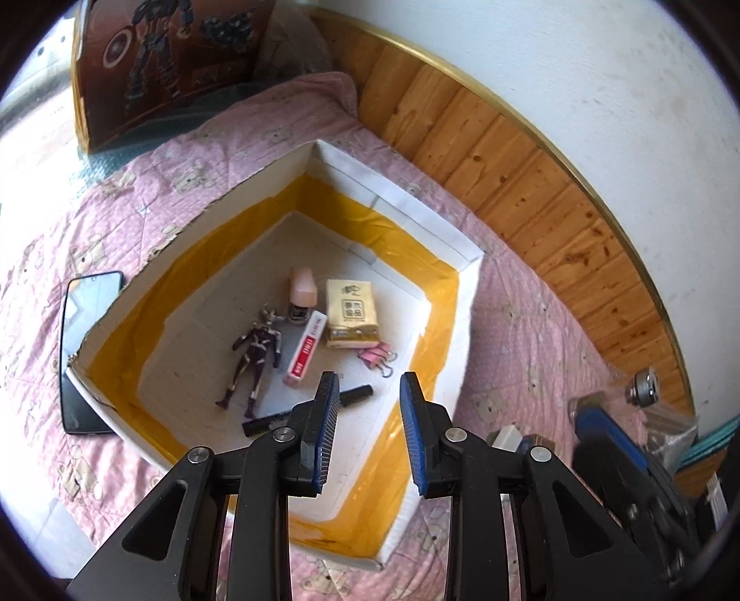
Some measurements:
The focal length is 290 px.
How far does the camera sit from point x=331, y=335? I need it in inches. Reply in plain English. Point x=331, y=335 lies at roughly 11.0 inches from the camera.
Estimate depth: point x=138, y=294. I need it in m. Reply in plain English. The camera is separated from point x=138, y=294 by 0.145 metres.
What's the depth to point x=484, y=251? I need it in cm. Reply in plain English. From the viewpoint of this photo, point x=484, y=251 is 50.3 centimetres away.
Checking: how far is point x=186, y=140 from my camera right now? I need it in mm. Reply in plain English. Point x=186, y=140 appears at a camera distance of 343 millimetres.
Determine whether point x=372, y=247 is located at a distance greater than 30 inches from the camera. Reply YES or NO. NO
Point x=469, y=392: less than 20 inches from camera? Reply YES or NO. YES
